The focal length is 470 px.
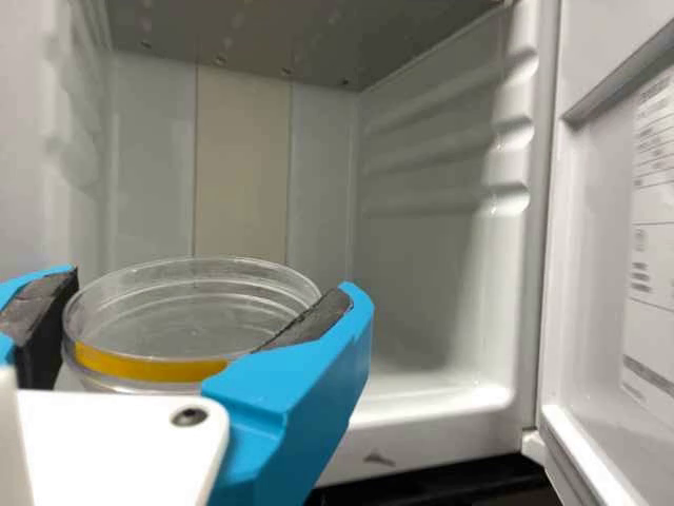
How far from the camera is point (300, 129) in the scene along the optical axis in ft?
1.820

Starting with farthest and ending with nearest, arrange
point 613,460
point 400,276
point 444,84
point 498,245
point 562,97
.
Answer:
point 400,276 > point 444,84 > point 498,245 > point 562,97 > point 613,460

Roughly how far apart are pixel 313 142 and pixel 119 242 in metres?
0.241

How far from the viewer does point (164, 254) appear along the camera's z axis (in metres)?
0.510

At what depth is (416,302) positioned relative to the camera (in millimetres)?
446

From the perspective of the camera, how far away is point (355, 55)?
1.579 feet

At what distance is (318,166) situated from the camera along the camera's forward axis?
1.853 ft

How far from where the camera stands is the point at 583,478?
0.720 ft

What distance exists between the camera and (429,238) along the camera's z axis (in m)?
0.427

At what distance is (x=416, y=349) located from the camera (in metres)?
0.442

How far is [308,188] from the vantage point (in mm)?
564

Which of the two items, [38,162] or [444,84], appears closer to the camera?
[38,162]

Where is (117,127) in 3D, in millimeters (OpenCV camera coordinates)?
(-226, -129, 492)

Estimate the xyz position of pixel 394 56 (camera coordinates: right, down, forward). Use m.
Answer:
(0.058, -0.196, 0.476)

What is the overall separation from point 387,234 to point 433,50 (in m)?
0.183

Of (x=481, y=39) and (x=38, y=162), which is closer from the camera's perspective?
(x=38, y=162)

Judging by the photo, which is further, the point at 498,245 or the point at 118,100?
the point at 118,100

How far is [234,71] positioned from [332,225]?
203mm

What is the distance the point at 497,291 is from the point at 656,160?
0.159 m

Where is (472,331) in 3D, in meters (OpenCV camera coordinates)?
(0.104, 0.061, 0.364)

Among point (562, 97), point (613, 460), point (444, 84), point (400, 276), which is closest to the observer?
point (613, 460)

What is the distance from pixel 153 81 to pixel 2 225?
0.326 meters

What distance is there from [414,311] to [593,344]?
0.212m
